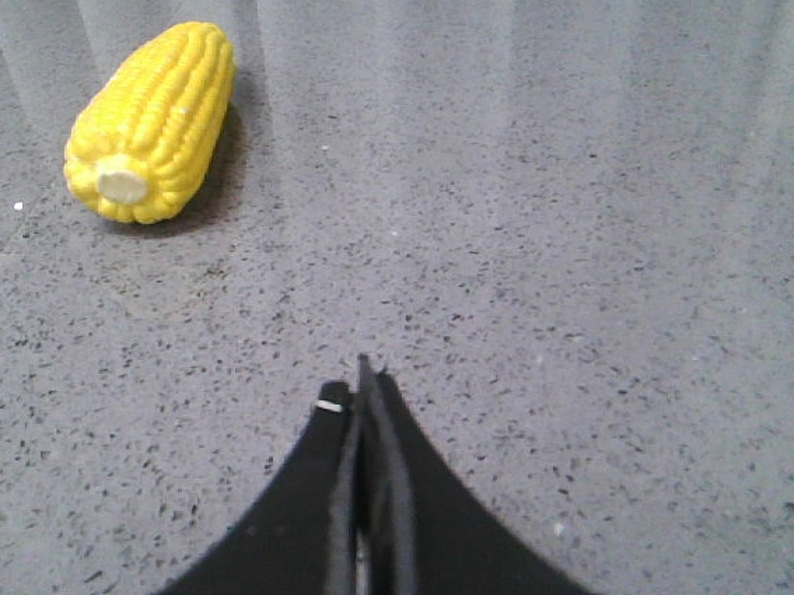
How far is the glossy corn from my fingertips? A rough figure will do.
170 mm
